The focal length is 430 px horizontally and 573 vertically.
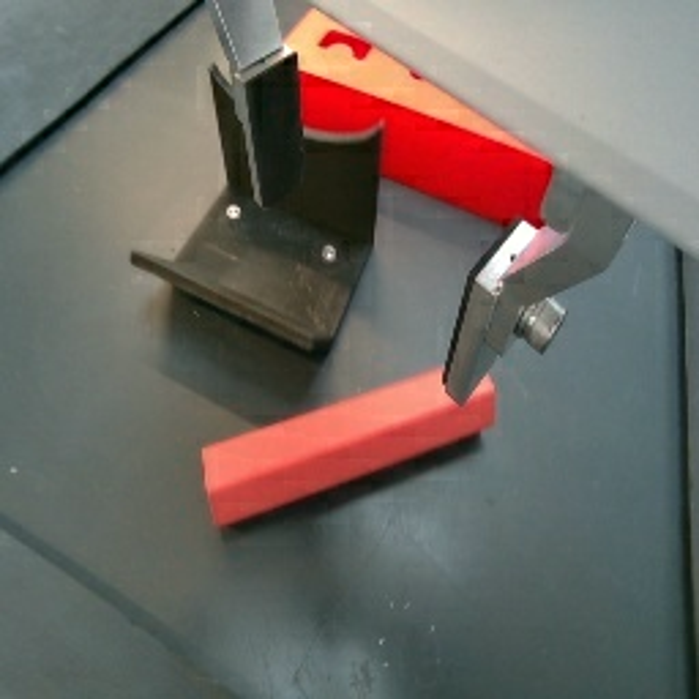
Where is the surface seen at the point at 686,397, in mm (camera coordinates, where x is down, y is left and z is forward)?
(22, -207, 253)

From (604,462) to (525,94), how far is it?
22.7cm

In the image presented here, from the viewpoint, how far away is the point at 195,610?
0.655ft

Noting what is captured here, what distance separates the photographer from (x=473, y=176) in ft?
1.025

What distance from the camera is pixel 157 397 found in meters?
0.250

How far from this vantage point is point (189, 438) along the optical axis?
0.783 feet

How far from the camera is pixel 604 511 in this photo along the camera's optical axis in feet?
0.742

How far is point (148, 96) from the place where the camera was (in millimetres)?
390

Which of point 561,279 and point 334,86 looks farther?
point 334,86

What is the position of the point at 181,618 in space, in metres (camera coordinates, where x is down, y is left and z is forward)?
(0.094, 0.075, 0.198)

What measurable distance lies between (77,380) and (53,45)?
25.7 cm

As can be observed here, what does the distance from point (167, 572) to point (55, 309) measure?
160mm

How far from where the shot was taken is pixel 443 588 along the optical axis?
0.207m

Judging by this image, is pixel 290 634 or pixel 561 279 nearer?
pixel 561 279

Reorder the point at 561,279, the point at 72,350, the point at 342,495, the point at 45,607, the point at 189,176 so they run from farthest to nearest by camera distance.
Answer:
the point at 189,176 → the point at 72,350 → the point at 342,495 → the point at 45,607 → the point at 561,279

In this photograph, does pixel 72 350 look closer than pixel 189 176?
Yes

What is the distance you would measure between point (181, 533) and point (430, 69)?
0.202 metres

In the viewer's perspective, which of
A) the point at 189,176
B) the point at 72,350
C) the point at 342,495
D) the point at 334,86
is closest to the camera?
the point at 342,495

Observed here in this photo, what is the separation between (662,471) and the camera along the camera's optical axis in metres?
0.237

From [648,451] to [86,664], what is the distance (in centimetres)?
29.1

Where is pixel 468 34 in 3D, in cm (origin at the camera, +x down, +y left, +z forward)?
(-3.7, -2.0, 6.6)

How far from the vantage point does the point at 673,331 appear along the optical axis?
0.283 meters

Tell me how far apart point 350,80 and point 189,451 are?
0.229 meters
